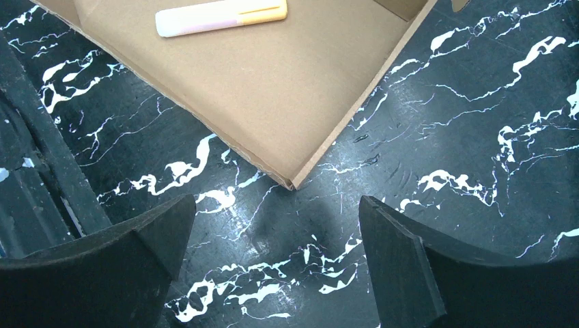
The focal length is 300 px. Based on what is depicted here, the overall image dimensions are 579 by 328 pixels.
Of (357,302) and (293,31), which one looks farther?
(293,31)

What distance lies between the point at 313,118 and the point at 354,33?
0.087m

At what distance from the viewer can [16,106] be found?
0.285 meters

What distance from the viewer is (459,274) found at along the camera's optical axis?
6.4cm

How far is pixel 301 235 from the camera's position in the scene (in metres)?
0.256

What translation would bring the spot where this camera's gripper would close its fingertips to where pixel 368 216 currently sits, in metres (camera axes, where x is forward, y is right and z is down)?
(-0.016, 0.043, 0.005)

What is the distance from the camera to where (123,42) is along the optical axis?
0.277m

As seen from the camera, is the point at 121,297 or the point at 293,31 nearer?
the point at 121,297

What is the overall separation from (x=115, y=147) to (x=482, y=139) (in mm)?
328

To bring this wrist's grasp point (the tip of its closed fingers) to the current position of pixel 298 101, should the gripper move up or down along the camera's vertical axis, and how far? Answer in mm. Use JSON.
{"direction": "up", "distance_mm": 76}

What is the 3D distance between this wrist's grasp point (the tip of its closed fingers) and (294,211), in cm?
11.1

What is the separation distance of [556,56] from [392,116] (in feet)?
0.500

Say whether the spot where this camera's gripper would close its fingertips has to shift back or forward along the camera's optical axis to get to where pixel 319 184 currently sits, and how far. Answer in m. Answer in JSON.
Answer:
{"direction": "forward", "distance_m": 0.109}

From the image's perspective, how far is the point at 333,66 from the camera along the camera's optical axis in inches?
10.43

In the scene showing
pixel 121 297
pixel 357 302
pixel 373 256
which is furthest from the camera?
pixel 357 302

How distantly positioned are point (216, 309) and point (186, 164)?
129 millimetres

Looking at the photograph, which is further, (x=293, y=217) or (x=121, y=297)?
(x=293, y=217)

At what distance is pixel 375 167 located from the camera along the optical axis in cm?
25.7

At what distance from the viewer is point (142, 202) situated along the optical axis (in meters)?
0.265

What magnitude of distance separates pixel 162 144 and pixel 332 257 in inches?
7.13

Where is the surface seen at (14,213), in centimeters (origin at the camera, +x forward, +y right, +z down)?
(27.4, -25.7, 4.3)

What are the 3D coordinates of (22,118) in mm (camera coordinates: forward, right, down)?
(284, -260, -47)

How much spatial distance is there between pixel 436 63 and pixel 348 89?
0.269 feet

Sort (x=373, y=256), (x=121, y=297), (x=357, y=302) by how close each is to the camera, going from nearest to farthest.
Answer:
(x=121, y=297), (x=373, y=256), (x=357, y=302)

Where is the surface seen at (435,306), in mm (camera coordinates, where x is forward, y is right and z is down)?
(74, 37, 35)

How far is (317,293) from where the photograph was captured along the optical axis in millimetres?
251

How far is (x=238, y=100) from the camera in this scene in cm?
26.6
